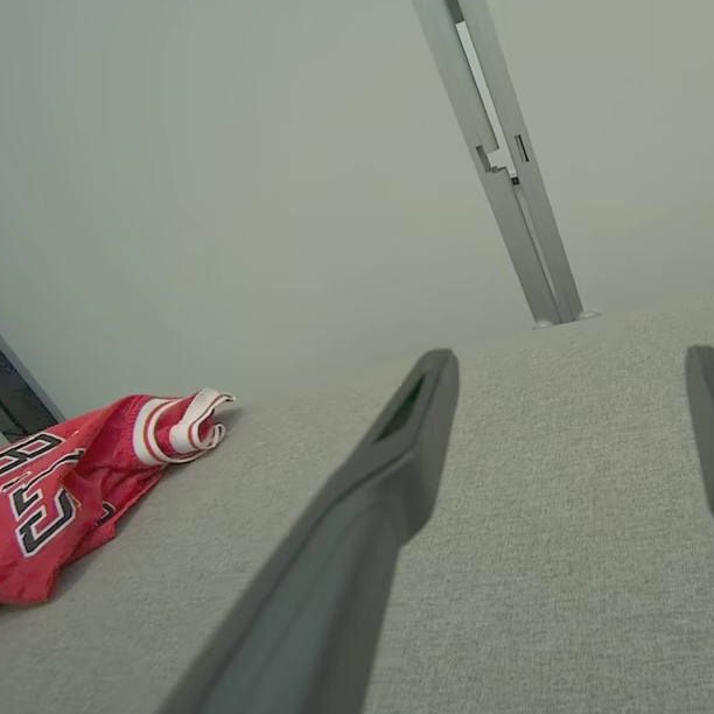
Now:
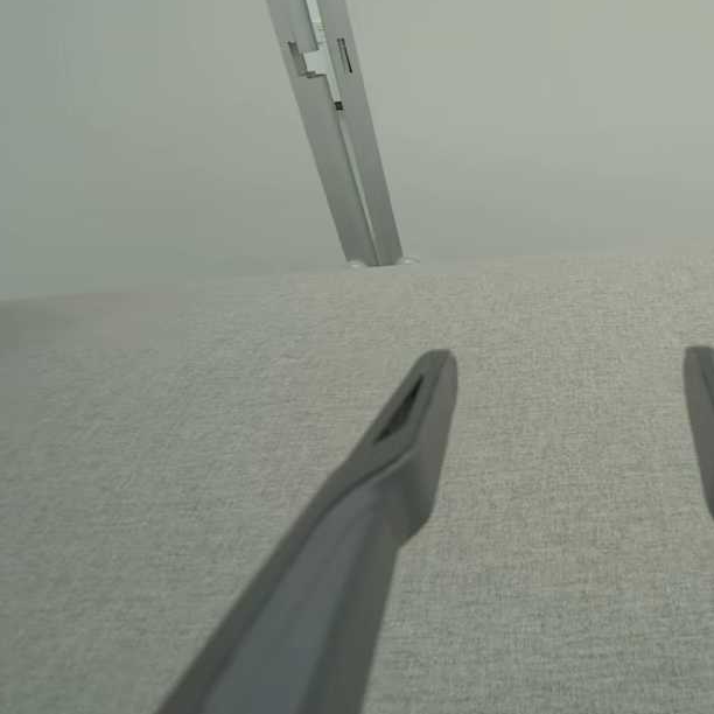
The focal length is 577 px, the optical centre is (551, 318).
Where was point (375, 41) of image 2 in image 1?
[544, 132]
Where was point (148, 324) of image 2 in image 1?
hidden
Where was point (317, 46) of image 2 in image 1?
[499, 145]
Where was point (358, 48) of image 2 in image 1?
[532, 139]
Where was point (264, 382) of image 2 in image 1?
[534, 418]
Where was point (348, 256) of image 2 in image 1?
[536, 318]
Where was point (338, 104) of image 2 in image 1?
[518, 190]
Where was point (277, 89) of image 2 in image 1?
[468, 187]
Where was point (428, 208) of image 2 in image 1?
[603, 265]
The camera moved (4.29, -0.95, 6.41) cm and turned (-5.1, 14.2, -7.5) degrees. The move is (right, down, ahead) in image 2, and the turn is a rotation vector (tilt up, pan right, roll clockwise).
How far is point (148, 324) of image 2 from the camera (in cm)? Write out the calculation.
Same point in image 1: hidden, so can't triangulate
Depth ≈ 37.6 cm
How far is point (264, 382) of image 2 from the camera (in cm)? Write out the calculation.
Same point in image 1: (534, 418)
Lens distortion: small
Without the rotation = (534, 418) rotated by (5.1, -14.2, 7.5) degrees = (378, 356)
Parallax in x = 378 - 264 = 114 px
Pixels from centre = 378 - 551 = -173 px
Depth = (focal length · move right - pixels from centre · move ahead) / parallax = (577 · 4.29 - (-173) · 6.41) / 114 = (2475.33 - (-1108.93)) / 114 = 3584.26 / 114 = 31.4 cm
